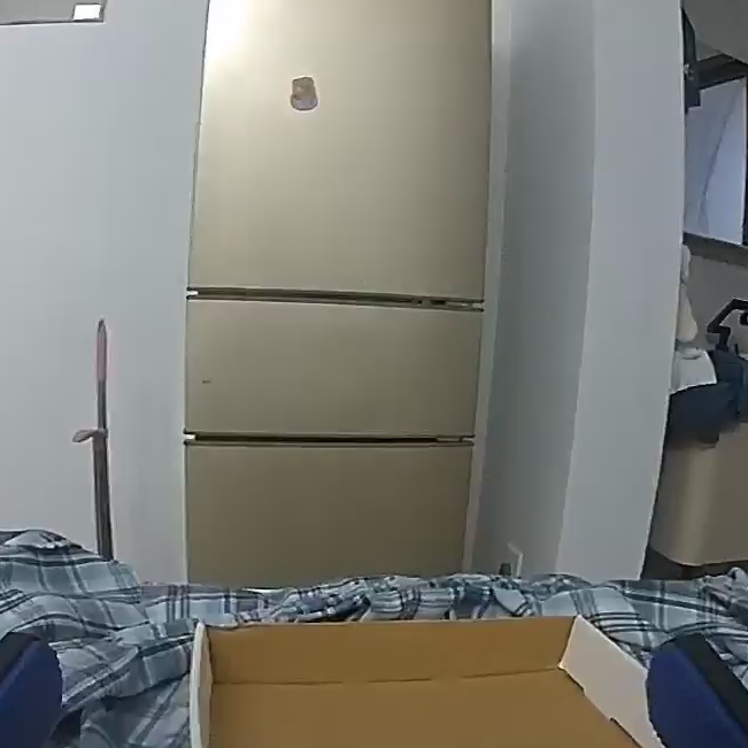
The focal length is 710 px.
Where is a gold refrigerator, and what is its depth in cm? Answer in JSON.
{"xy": [333, 329], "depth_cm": 120.1}
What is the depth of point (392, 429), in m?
1.254
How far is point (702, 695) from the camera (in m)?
0.087
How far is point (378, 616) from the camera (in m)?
0.478
